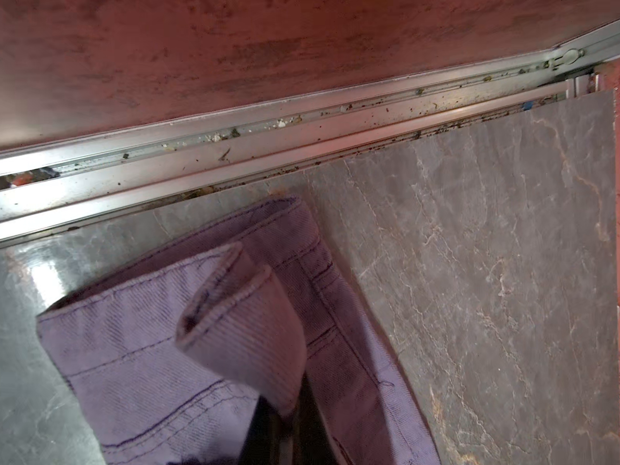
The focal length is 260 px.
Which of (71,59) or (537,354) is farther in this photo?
(537,354)

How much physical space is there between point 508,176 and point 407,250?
5.26 inches

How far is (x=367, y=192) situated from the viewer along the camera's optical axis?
20.8cm

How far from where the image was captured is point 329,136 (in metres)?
0.24

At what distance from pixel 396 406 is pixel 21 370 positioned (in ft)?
0.85

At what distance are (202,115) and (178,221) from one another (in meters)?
0.09

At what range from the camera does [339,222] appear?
0.20 meters

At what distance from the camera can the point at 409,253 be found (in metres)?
0.23

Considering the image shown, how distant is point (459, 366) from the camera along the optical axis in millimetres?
269

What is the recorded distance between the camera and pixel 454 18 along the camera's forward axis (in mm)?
165

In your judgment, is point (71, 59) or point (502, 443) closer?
point (71, 59)

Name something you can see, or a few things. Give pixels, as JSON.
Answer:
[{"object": "waistband", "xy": [238, 306]}]

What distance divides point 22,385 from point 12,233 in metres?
0.08

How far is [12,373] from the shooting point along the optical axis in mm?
127

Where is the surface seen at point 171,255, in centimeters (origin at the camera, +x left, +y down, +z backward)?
(8.4, 1.3, -15.1)

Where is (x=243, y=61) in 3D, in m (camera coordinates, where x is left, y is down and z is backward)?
(0.036, -0.085, -0.135)

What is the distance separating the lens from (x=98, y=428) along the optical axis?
137mm

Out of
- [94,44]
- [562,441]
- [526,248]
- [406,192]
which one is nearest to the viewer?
[94,44]
